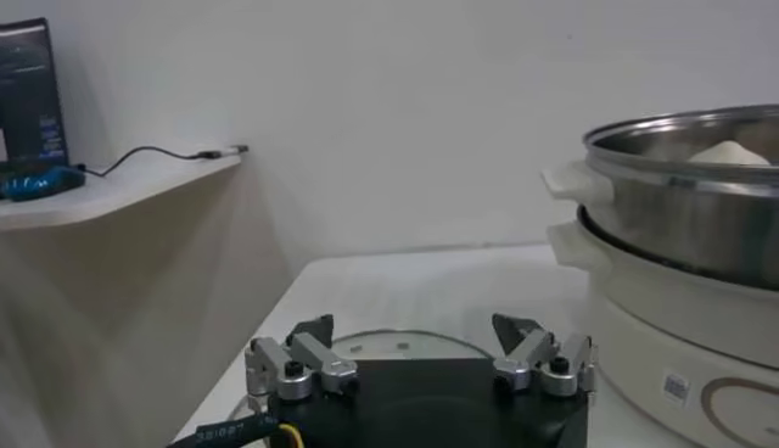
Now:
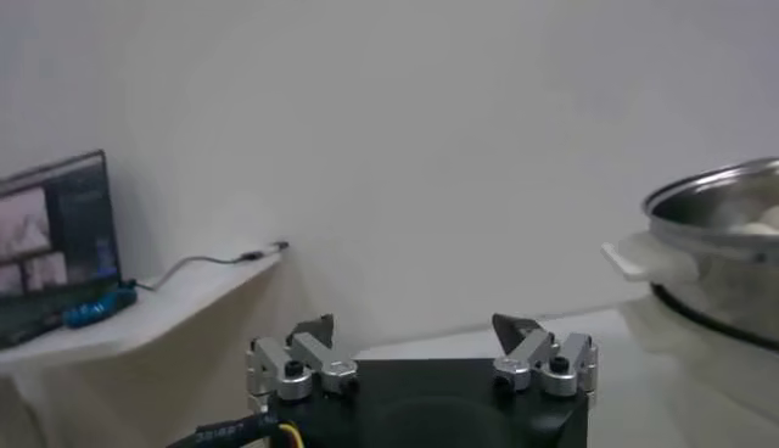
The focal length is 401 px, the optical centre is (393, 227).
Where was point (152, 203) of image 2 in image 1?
[104, 88]
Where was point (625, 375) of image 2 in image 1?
[546, 297]
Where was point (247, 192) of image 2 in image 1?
[208, 88]
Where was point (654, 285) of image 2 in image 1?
[579, 210]
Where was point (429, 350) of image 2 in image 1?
[377, 263]
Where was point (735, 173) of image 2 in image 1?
[670, 122]
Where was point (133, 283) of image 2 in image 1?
[81, 167]
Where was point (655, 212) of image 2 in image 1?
[594, 144]
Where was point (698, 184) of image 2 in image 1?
[636, 127]
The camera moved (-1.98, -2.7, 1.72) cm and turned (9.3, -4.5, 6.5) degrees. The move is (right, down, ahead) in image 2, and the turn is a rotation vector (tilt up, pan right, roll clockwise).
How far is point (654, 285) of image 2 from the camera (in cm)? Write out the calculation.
Same point in image 1: (579, 210)
Lens distortion: small
Without the rotation = (579, 210) rotated by (-9.3, 4.5, -6.5) degrees = (620, 252)
Disparity in x = 620 - 654 = -34 px
Pixels from centre = 620 - 393 = 227 px
Depth = (focal length * move right - pixels from centre * move ahead) / disparity = (401 * (-1.98) - 227 * 1.72) / (-34) = (-793.98 - 390.44) / (-34) = -1184.42 / (-34) = 34.8 cm
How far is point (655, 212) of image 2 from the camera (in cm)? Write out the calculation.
Same point in image 1: (594, 144)
Lens distortion: small
Without the rotation = (594, 144) rotated by (-9.3, 4.5, -6.5) degrees = (622, 184)
Disparity in x = 622 - 655 = -33 px
Pixels from centre = 622 - 393 = 229 px
Depth = (focal length * move right - pixels from centre * move ahead) / disparity = (401 * (-1.98) - 229 * 1.72) / (-33) = (-793.98 - 393.88) / (-33) = -1187.86 / (-33) = 36.0 cm
